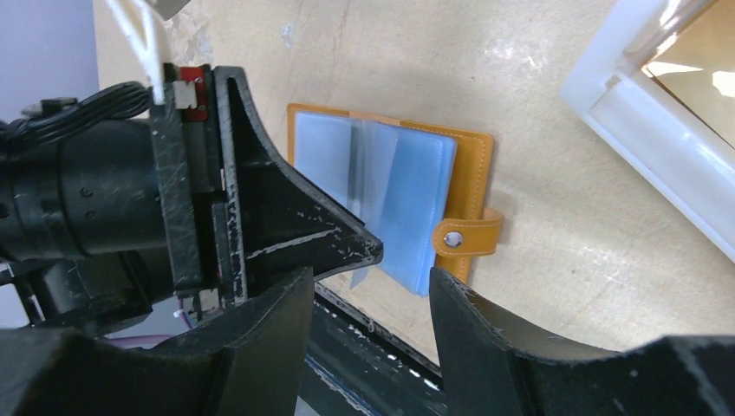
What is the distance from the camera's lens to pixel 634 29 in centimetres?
11.5

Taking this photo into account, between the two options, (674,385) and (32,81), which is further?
(32,81)

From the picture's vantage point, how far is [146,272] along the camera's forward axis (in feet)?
1.131

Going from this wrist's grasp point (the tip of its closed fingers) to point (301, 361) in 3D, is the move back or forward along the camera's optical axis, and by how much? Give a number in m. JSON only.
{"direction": "back", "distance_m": 0.028}

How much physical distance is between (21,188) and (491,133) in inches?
8.05

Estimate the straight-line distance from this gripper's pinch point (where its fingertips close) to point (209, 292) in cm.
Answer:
6.5

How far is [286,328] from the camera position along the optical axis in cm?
10.0

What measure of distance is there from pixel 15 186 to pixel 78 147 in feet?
0.075

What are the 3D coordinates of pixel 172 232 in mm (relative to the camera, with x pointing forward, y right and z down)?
(140, -76, 7)

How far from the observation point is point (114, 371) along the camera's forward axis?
4.0 cm

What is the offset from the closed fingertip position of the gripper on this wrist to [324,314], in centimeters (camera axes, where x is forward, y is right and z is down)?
(16.9, -4.0, 5.9)

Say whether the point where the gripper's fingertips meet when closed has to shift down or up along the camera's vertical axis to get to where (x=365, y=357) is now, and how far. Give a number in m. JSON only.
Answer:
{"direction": "down", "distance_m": 0.088}

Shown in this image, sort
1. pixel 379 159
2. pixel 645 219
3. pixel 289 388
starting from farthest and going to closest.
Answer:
pixel 379 159 → pixel 645 219 → pixel 289 388

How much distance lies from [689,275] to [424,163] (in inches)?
5.25

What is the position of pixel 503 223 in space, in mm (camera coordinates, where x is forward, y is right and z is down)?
(213, 73, 6)

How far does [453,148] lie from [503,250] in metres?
0.067

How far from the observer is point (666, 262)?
0.172 meters

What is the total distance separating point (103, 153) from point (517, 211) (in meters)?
0.193

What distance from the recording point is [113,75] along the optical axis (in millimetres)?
451

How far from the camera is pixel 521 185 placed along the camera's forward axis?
20.2cm

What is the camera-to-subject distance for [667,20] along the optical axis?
0.119 m

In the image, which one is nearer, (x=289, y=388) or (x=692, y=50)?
(x=289, y=388)

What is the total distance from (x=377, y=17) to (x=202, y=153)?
144mm

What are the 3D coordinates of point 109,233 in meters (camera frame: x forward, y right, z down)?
(0.144, -0.103, 0.008)

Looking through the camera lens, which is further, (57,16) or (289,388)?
(57,16)

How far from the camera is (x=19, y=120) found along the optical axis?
0.453ft

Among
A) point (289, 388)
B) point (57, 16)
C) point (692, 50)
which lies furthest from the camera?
point (57, 16)
